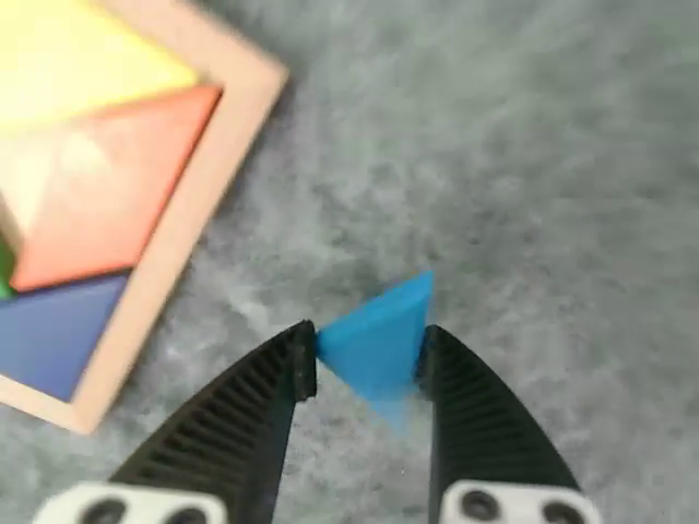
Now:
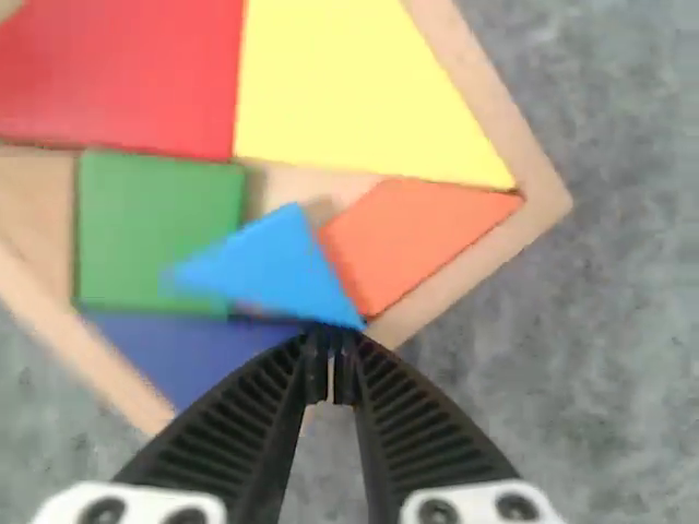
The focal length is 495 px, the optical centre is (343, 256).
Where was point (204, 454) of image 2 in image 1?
on the gripper
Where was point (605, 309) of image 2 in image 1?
[320, 143]
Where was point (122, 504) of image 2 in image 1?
on the gripper
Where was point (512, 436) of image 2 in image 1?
[282, 306]
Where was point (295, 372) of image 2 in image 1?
on the gripper
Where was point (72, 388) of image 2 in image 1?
out of view
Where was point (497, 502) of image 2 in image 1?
on the gripper
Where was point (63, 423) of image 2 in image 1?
out of view
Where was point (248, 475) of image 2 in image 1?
on the gripper
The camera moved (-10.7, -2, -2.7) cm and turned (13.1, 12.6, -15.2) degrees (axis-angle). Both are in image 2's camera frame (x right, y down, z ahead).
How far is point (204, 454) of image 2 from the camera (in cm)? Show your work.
Same point in image 1: it moves with the camera, so can't triangulate
Depth ≈ 8.6 cm
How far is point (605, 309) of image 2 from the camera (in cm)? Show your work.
Same point in image 1: (320, 143)
Lens distortion: small
With the camera's turn undone = (320, 143) rotated by (-13.1, -12.6, 15.2) degrees = (227, 239)
Shift in x = 227 − 605 = -378 px
Pixels from centre = 227 − 343 = -116 px
Depth = (focal length × move right − pixels from centre × move ahead) ÷ shift = (495 × (-10.7) − (-116) × (-2.7)) ÷ (-378) = (-5296.5 − 313.2) ÷ (-378) = -5609.7 ÷ (-378) = 14.8 cm
